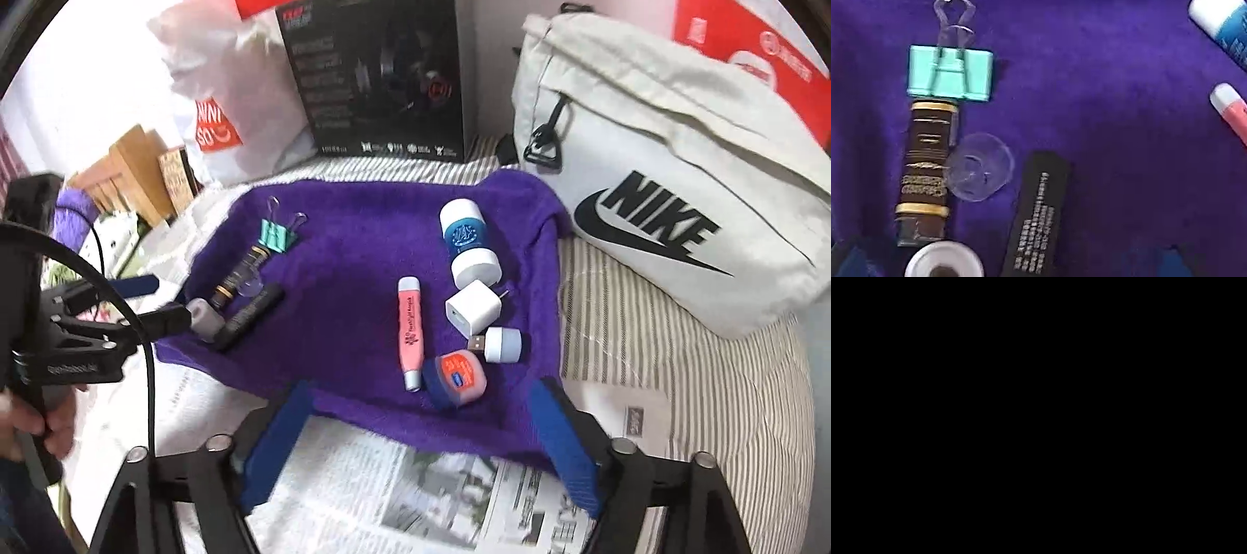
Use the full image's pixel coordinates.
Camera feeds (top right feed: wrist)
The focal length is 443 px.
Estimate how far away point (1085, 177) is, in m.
0.217
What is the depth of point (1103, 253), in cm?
19.6
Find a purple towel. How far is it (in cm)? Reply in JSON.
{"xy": [1092, 34], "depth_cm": 27.4}
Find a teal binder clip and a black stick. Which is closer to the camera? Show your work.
Teal binder clip: at (950, 71), depth ≈ 22.8 cm
Black stick: at (1036, 232), depth ≈ 18.7 cm
Depths: 18.7 < 22.8
Answer: black stick
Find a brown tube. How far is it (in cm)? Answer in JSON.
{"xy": [928, 168], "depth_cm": 20.0}
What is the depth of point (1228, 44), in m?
0.267
